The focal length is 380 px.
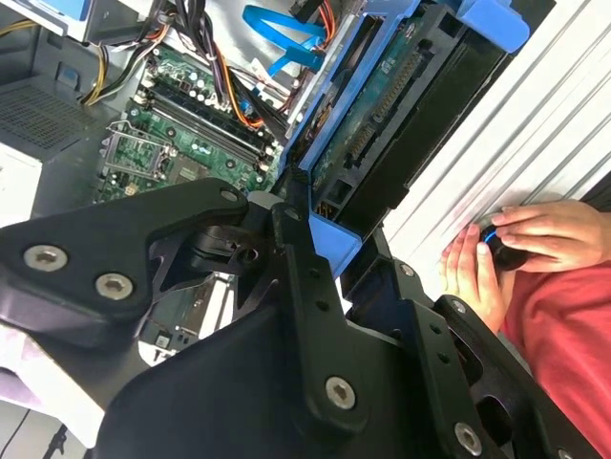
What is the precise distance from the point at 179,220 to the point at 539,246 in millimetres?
473

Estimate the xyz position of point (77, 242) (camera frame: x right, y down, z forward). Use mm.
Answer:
(-42, 3, 69)

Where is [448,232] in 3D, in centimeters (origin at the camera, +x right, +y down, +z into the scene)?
(19.8, 0.7, 51.8)

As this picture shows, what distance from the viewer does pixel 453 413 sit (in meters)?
0.069

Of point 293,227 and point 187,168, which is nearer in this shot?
point 293,227

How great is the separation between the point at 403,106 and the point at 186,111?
34.3 cm

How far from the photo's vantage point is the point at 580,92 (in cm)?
42.0

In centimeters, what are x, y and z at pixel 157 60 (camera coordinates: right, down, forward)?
(-15.3, -17.4, 39.2)

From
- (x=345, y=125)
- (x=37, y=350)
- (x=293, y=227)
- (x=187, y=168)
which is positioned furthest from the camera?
(x=187, y=168)

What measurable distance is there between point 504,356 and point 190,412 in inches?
3.22

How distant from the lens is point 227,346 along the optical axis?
0.070 m

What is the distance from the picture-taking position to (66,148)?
0.331 m

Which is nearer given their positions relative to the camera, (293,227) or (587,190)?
(293,227)

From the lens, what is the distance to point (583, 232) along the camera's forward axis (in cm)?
44.0

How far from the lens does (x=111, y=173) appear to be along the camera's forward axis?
455 mm

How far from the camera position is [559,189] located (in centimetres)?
48.2

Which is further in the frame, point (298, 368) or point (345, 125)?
point (345, 125)

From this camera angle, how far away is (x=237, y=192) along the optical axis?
11.6cm

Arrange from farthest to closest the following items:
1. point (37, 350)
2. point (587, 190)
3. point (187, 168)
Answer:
point (587, 190), point (187, 168), point (37, 350)

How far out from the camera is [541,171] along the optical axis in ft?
1.540

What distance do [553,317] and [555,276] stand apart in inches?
2.90

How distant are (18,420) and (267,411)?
1.811 m

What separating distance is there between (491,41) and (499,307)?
48.4 cm
